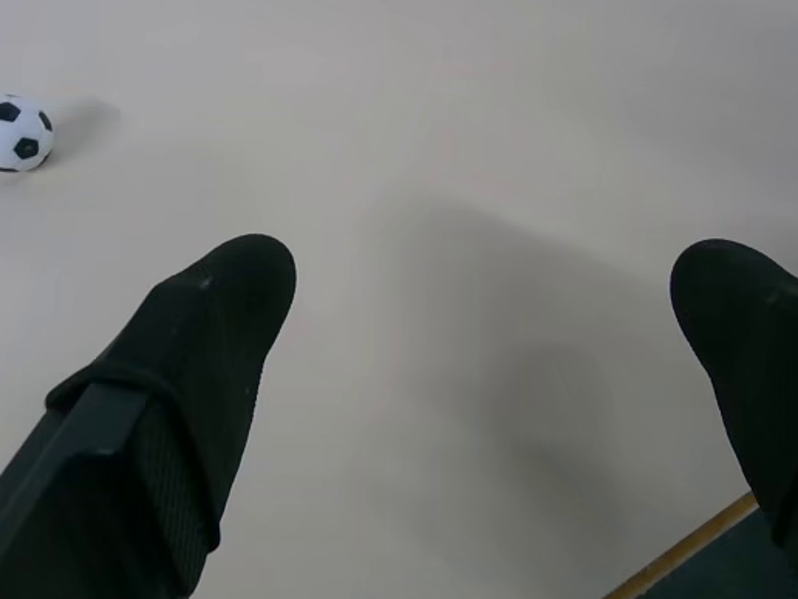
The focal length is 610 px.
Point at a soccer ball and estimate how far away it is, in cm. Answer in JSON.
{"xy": [6, 133], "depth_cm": 18.5}
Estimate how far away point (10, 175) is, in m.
0.189
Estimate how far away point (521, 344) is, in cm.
12.7
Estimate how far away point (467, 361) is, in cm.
12.7
